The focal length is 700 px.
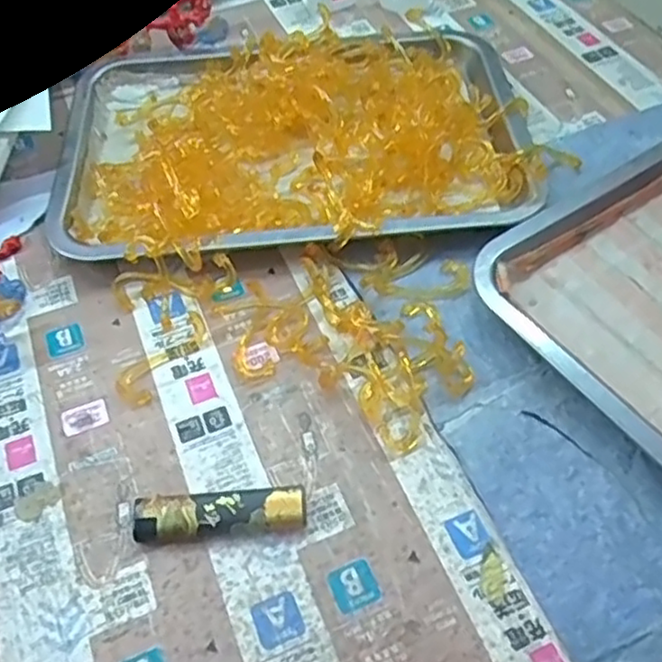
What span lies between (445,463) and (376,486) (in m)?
0.037

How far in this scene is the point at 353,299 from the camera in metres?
0.409

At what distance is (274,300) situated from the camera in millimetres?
409

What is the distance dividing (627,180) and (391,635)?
0.311m

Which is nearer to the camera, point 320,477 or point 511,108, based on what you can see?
point 320,477

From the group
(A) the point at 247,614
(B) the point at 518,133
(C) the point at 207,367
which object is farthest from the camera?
(B) the point at 518,133

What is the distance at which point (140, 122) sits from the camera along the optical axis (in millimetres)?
502

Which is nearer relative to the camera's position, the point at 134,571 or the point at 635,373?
the point at 134,571

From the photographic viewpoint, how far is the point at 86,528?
0.333 metres

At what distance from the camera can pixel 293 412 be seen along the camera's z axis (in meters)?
0.369

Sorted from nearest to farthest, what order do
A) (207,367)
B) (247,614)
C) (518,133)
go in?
(247,614) < (207,367) < (518,133)

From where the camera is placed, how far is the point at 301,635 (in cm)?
30.4

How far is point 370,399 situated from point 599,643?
149 millimetres

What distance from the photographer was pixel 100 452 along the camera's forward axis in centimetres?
35.7

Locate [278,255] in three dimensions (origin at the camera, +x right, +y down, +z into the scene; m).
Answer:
(-0.033, -0.047, 0.433)

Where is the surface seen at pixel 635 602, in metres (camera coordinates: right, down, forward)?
(0.132, 0.118, 0.305)

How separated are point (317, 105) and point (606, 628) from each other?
0.353 m

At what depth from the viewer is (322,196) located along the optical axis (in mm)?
426

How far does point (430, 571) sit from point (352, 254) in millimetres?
191

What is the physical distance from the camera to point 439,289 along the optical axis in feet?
1.346

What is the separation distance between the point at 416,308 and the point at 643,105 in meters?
0.259

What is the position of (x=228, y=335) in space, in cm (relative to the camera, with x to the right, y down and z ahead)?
(-5.8, 0.3, 39.9)
